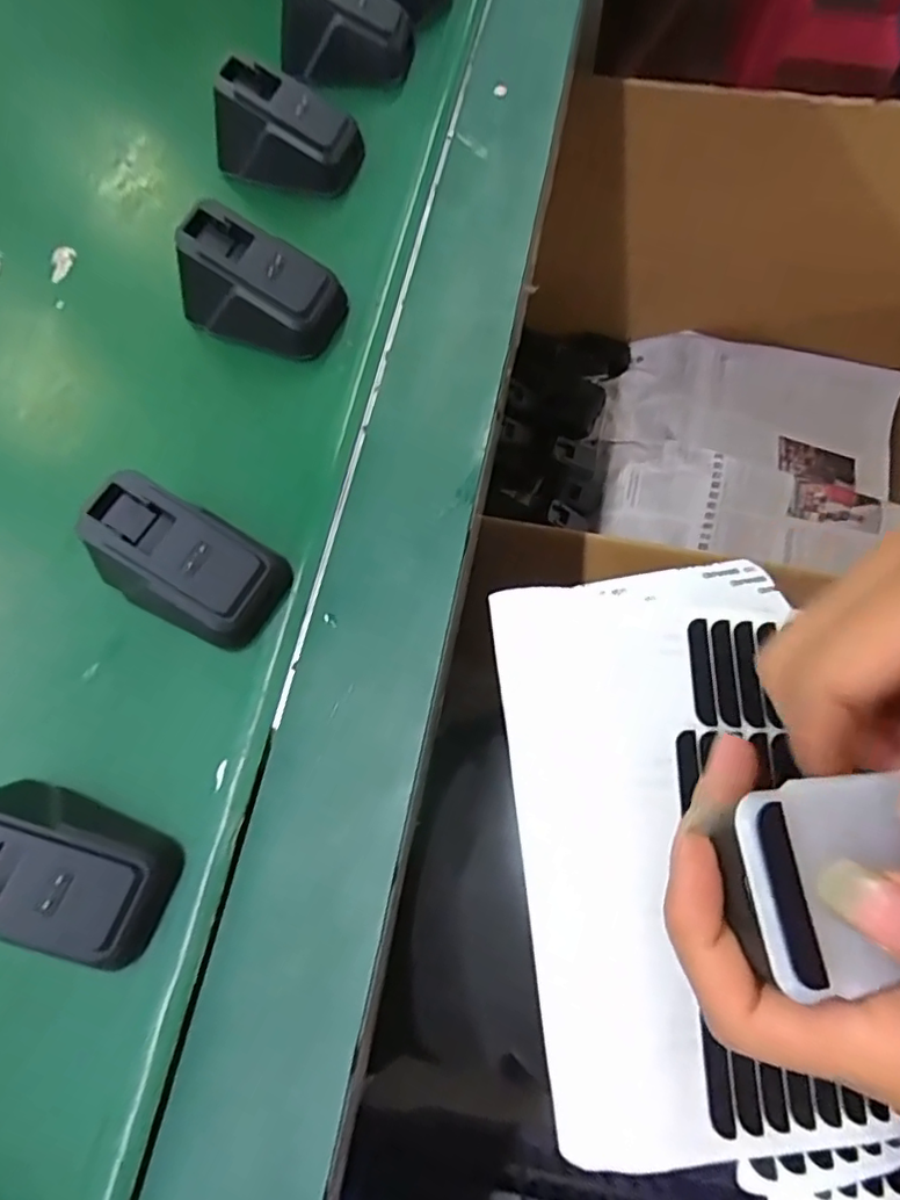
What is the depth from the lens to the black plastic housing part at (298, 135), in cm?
32.2
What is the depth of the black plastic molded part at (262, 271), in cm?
28.5
